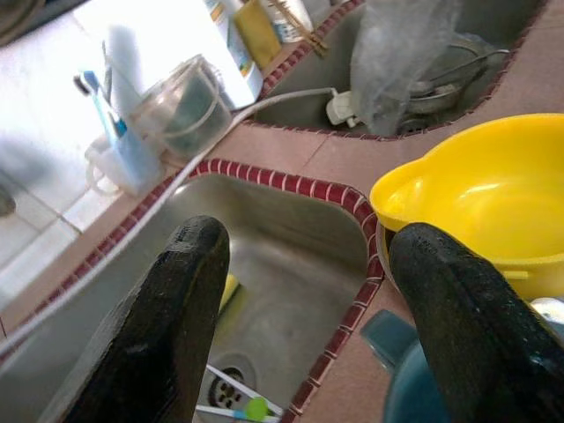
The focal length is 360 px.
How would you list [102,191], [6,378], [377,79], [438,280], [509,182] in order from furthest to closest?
[377,79], [102,191], [6,378], [509,182], [438,280]

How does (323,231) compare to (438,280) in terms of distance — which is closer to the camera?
(438,280)

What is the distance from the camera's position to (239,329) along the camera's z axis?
0.476 metres

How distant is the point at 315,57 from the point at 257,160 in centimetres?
29.4

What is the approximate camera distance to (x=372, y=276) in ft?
0.844

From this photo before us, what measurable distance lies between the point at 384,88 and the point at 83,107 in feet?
1.464

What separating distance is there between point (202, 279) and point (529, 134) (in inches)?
8.57

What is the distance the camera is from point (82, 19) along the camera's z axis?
0.440 meters

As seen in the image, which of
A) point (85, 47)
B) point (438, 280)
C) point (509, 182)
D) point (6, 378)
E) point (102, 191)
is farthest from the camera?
point (102, 191)

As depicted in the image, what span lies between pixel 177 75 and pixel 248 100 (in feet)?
0.345

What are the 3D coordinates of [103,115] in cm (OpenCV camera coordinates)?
(-21.2, -11.1, 41.4)

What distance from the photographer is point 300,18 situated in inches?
23.63

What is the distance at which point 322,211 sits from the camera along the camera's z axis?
0.359 meters

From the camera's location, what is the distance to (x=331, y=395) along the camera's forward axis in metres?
0.212

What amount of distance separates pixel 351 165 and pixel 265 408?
27.7 centimetres

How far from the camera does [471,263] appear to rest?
0.245ft

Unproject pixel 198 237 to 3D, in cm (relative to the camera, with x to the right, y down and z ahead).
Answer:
(-2.1, 0.7, 8.7)

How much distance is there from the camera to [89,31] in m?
0.448

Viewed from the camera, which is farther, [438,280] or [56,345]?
[56,345]

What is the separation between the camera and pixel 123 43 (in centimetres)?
47.9

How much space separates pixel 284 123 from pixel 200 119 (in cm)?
17.3

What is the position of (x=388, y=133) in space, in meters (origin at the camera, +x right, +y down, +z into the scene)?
(0.169, -0.125, 0.580)

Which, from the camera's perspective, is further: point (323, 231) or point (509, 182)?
point (323, 231)
